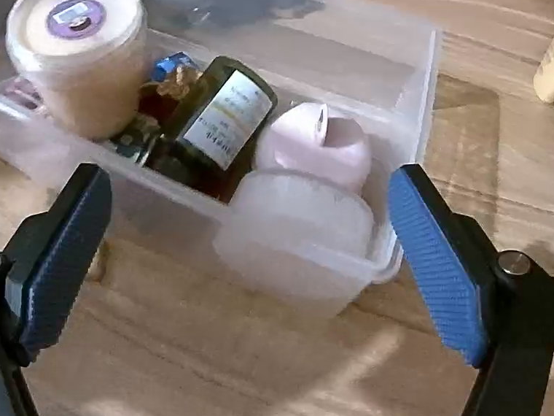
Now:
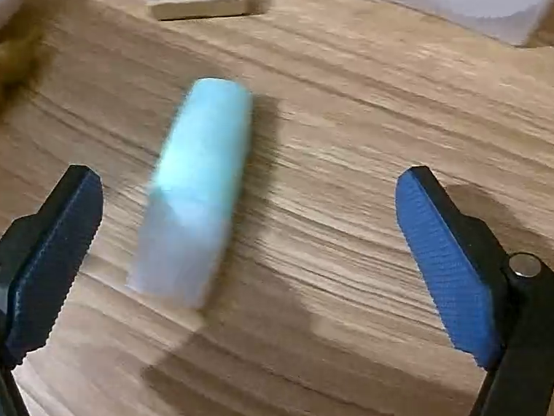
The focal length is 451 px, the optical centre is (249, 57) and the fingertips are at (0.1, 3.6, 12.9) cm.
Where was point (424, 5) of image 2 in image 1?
[246, 285]
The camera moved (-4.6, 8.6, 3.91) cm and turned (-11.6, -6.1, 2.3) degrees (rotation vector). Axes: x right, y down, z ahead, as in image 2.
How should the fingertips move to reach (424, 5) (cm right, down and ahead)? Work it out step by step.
In image 1: (246, 285)
Lens distortion: too large to triangulate
Depth by eye: about 17.1 cm
Right of the camera: about 7.1 cm
Down from the camera: about -2.1 cm
Offset = (right, down, depth) - fingertips = (7.1, -2.1, 17.1) - (0.1, 3.6, 12.9) = (7.0, -5.7, 4.2) cm
Would the fingertips close on that exact spot? no
